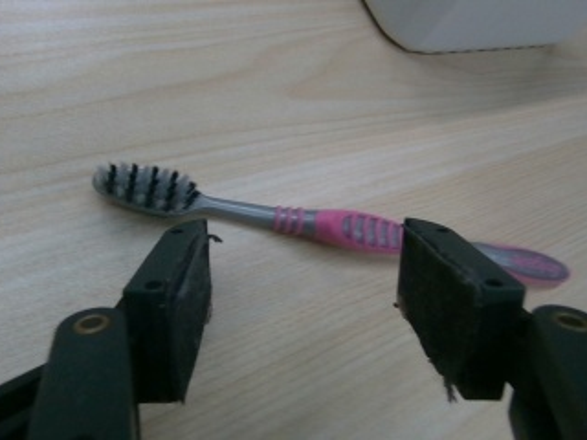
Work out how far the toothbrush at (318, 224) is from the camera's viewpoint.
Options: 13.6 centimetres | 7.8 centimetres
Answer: 13.6 centimetres
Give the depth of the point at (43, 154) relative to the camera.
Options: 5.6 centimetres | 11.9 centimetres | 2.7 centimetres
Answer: 11.9 centimetres
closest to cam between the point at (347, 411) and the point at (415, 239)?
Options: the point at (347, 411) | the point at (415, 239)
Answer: the point at (415, 239)
